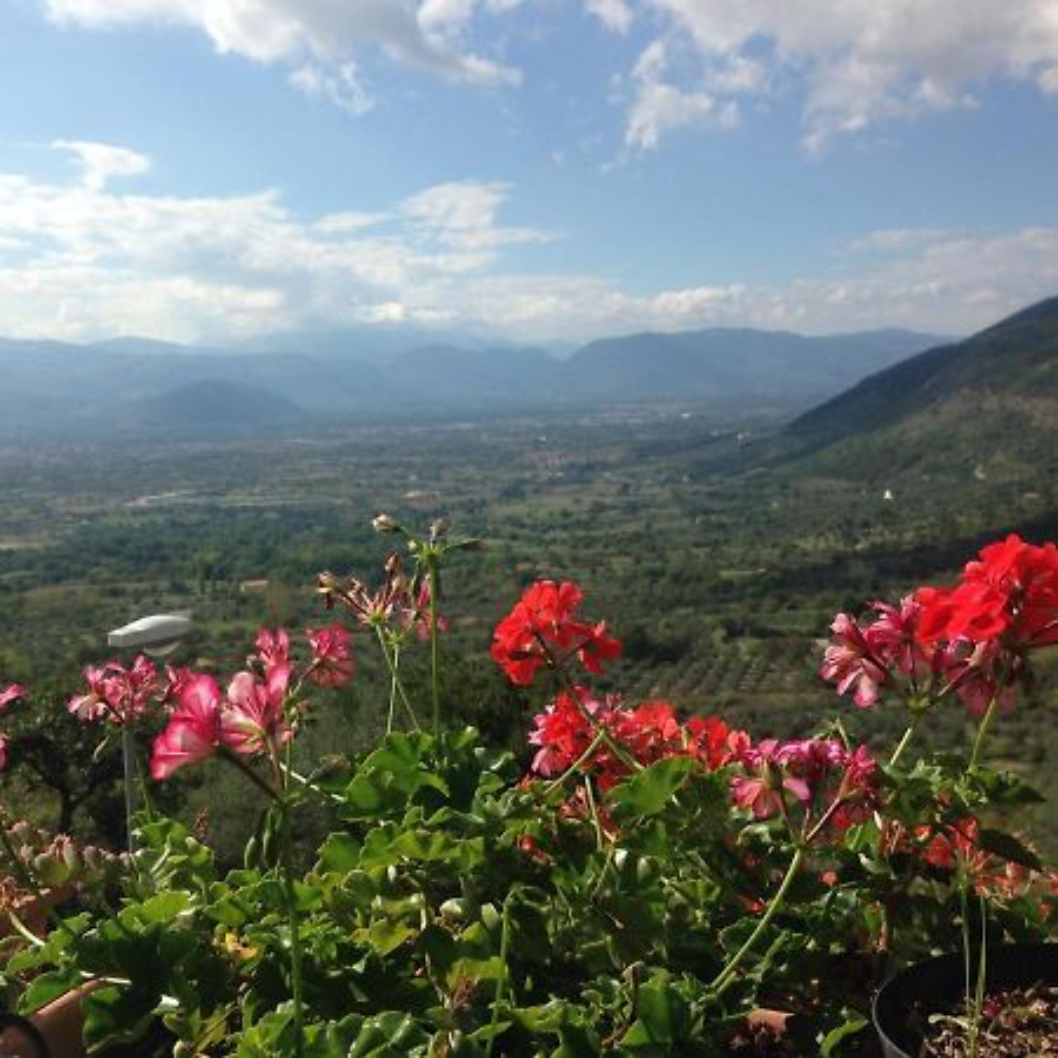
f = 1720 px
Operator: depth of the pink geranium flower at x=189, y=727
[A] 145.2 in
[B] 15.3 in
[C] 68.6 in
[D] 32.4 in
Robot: D
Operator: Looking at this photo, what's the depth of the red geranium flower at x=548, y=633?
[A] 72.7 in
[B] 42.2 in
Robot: B
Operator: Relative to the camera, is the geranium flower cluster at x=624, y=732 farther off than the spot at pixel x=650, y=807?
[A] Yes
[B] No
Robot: A
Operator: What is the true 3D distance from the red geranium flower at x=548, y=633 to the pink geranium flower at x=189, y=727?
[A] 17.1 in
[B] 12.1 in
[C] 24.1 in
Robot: B
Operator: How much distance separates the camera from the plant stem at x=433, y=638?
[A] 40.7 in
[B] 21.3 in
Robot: A
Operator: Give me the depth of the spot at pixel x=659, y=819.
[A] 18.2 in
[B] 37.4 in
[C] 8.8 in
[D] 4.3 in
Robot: B
